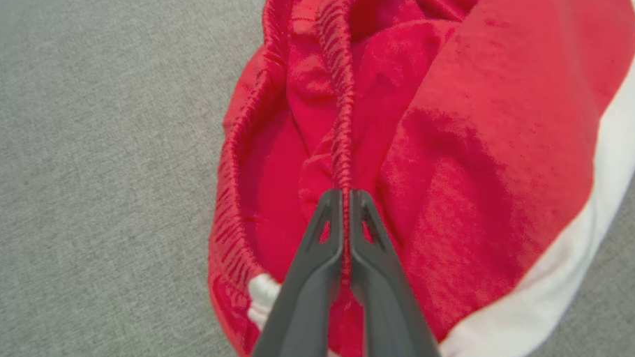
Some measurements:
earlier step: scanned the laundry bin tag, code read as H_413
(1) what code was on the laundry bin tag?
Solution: H_413
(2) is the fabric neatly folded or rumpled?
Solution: rumpled
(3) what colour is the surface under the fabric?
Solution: it's grey.
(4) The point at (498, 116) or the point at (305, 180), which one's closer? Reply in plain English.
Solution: The nearer to the camera, of the point at (305, 180) and the point at (498, 116), is the point at (498, 116).
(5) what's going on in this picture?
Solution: a dark gripper is at the stitched edge of a rumpled red and white piece of fabric lying on a grey surface.
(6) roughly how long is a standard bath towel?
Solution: a standard bath towel is usually around 130 to 140 cm long.
